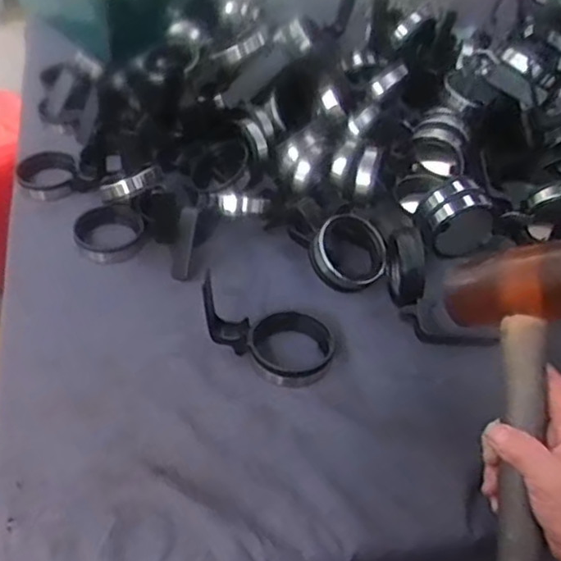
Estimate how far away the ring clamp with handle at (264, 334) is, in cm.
54.1
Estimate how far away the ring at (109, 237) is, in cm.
65.1
